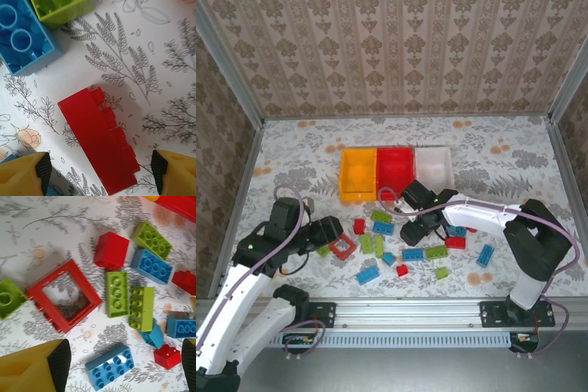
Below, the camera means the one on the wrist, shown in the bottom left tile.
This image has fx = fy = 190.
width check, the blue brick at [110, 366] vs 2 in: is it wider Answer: no
